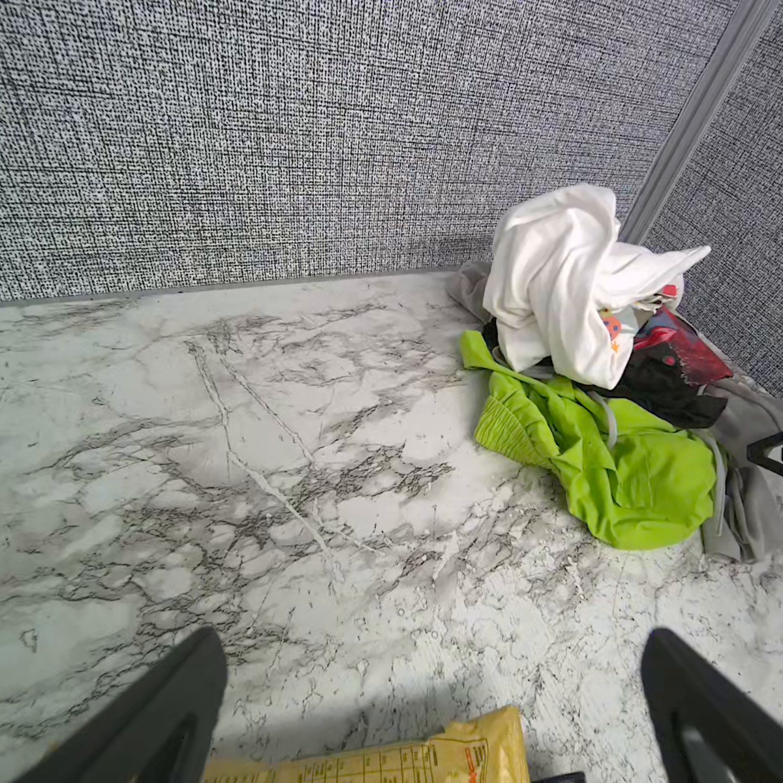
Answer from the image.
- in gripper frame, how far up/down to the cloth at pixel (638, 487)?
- Down by 183mm.
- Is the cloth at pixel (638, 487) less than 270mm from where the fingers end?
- No.
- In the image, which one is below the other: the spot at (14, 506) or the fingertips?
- The fingertips.
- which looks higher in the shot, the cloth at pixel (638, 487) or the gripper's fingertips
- The cloth at pixel (638, 487).
